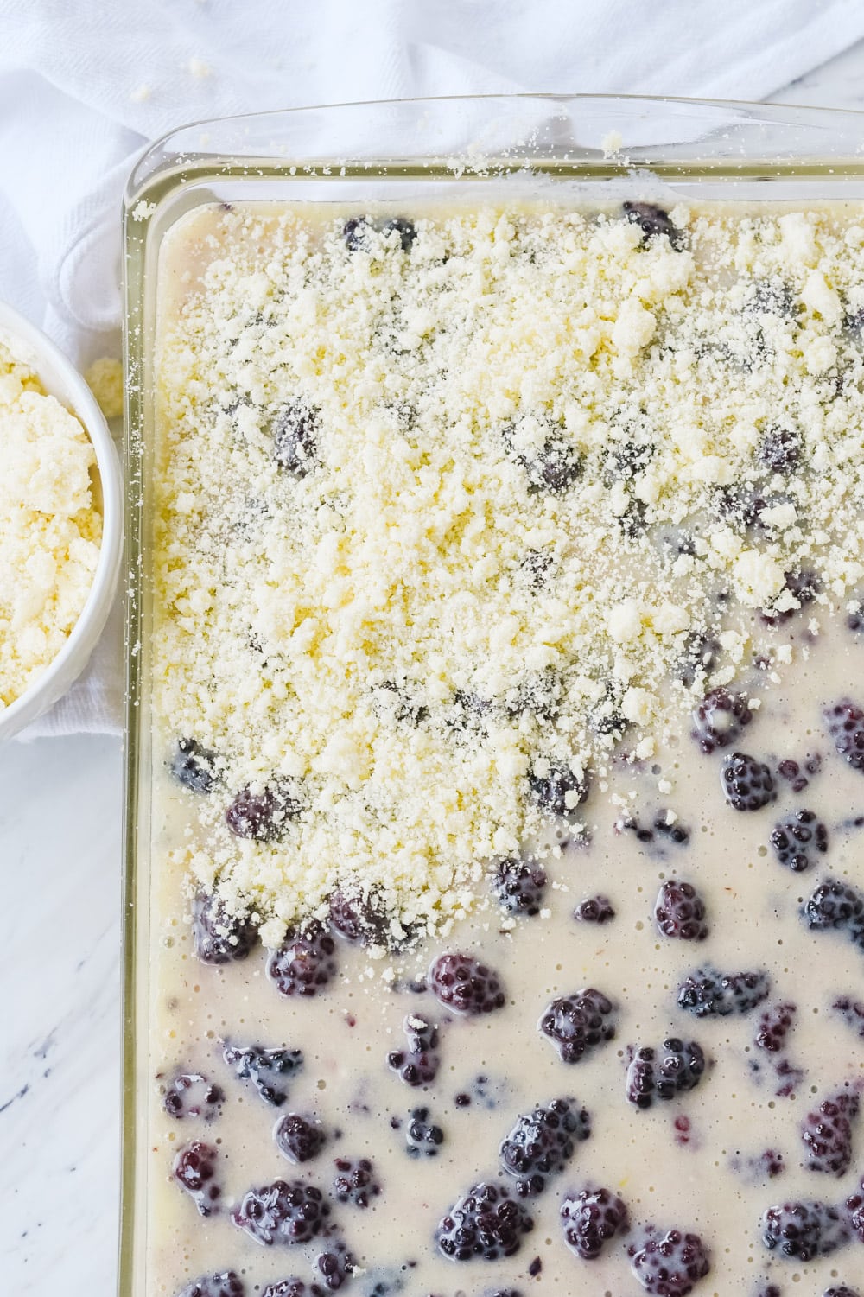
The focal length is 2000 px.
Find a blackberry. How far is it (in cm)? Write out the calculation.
Location: (543, 1144)
Opposite edges: (514, 1178), (574, 1102)
Apparent size = sqrt((574 - 514)**2 + (1178 - 1102)**2) = 97 px
Real size ~ 2.6 cm
Depth = focal length * real size / apparent size = 2000 * 2.6 / 97 = 53.6 cm
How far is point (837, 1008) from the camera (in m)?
0.53
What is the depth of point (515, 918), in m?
0.54
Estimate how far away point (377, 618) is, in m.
0.53
